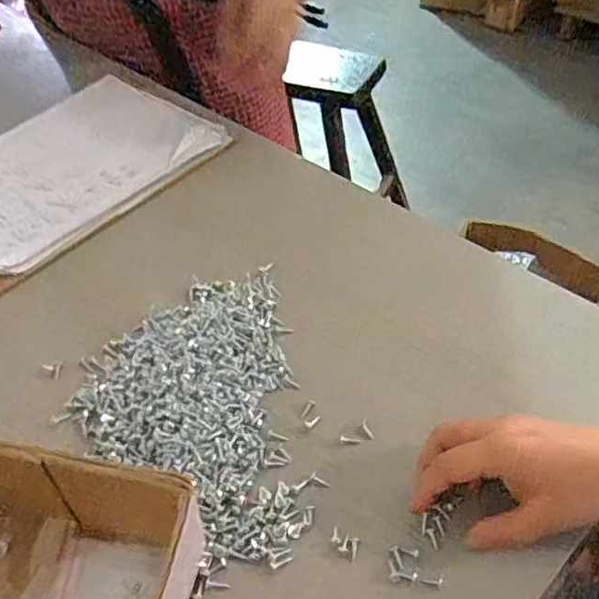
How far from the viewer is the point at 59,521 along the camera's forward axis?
0.385 m

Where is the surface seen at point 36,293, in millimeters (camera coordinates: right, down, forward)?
(-236, 0, 592)

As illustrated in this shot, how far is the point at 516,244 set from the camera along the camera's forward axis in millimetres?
1114

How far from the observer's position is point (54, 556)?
374 millimetres

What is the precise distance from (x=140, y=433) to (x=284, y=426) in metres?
0.103

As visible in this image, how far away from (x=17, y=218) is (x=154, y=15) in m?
0.383

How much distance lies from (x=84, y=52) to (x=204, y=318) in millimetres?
619

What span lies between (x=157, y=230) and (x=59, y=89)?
414 mm

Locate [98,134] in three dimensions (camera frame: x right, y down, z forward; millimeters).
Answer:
(-222, -179, 759)

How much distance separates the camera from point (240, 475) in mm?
419

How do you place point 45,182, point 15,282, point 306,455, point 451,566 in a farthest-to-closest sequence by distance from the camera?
point 45,182 → point 15,282 → point 306,455 → point 451,566

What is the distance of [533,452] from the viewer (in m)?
0.331

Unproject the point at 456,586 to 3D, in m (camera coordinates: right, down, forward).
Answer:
(0.097, 0.178, 0.349)

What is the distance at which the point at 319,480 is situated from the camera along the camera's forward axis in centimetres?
41.1

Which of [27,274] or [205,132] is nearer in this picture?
[27,274]

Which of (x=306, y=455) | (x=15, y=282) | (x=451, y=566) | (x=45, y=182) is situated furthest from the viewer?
(x=45, y=182)

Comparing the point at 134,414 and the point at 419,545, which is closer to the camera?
the point at 419,545

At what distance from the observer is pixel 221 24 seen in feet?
3.009

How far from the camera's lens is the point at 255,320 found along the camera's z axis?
0.520 metres

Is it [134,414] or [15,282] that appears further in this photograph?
[15,282]

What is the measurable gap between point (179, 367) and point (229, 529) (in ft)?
0.439

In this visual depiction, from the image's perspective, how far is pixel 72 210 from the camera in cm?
66.7

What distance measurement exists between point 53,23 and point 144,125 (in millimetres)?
299
